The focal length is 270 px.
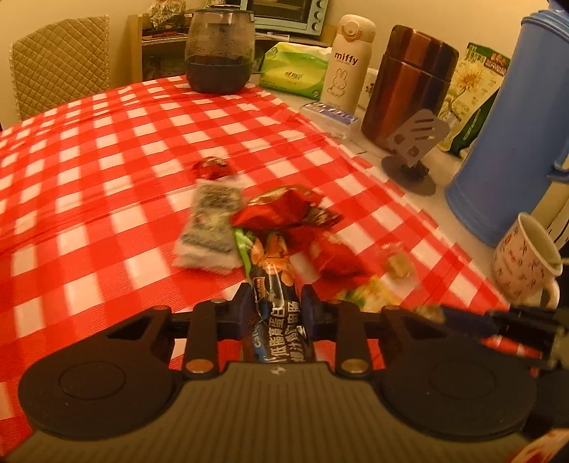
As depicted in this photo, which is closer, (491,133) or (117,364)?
(117,364)

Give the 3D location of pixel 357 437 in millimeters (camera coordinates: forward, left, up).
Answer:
(37, -15, -40)

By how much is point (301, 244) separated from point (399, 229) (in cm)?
12.0

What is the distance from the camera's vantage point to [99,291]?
0.155m

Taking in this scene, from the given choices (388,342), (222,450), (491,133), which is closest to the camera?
(222,450)

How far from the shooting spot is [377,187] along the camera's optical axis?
293 mm

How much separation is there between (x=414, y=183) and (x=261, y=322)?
29.8 cm

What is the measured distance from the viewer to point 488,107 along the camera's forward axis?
347mm

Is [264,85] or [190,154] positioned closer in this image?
[190,154]

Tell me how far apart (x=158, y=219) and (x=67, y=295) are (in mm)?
102

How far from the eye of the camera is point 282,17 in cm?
94.6

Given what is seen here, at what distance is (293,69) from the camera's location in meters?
0.469

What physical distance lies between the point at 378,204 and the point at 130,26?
1.182 m

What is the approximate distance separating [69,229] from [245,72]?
0.390 meters

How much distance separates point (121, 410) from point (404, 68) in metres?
0.427

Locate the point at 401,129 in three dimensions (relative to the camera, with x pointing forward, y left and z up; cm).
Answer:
(31.0, -16.6, 12.6)

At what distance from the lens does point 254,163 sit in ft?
0.941

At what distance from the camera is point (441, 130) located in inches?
10.66

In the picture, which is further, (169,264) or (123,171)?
(123,171)

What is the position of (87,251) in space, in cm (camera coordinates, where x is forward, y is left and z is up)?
(17.4, 15.3, -2.1)

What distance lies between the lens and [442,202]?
12.29 inches

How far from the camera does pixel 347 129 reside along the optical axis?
35.3 cm

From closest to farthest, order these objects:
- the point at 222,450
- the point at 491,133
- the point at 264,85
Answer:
the point at 222,450 < the point at 491,133 < the point at 264,85
